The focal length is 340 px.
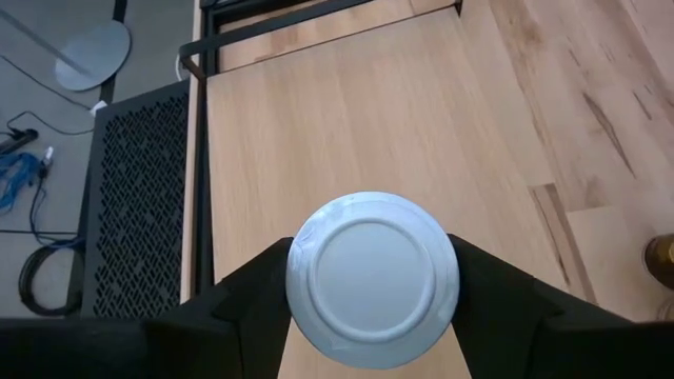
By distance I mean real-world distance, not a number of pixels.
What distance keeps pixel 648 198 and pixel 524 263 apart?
0.23m

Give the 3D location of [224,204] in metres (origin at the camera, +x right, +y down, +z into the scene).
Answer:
(-0.078, 0.008, 0.231)

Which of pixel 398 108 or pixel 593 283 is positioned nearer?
pixel 398 108

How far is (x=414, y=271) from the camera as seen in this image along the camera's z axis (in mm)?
86

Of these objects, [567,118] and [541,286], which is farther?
[567,118]

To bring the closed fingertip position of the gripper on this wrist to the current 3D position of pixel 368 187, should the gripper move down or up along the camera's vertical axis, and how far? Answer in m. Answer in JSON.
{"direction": "up", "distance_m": 0.022}

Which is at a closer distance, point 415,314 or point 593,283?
point 415,314

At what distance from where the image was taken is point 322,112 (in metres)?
0.24

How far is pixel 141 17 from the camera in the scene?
166.4 cm

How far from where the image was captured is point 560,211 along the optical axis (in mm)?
326

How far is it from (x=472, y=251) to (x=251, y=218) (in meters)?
0.16

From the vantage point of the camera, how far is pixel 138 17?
65.72 inches

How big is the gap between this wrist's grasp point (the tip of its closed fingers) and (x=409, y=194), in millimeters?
105

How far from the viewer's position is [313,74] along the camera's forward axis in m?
0.25

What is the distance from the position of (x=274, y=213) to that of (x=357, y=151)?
0.07 metres

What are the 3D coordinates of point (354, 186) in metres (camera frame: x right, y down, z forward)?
(0.009, -0.004, 0.217)

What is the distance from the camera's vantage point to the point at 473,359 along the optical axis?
0.270ft

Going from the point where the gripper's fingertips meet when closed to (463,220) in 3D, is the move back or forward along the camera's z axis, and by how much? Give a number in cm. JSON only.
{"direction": "forward", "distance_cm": 8.7}

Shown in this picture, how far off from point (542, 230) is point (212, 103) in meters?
0.24

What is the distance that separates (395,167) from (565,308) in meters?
0.16

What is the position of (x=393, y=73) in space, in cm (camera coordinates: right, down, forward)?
(3.8, -8.4, 23.9)

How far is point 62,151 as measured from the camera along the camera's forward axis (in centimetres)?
145.9

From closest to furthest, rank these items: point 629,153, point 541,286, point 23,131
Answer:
point 541,286, point 629,153, point 23,131

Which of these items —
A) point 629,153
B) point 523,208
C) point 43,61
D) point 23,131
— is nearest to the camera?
point 523,208

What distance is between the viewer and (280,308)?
83 millimetres

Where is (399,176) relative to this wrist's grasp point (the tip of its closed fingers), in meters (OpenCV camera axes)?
(0.027, -0.030, 0.103)

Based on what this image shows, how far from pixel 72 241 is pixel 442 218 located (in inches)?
60.52
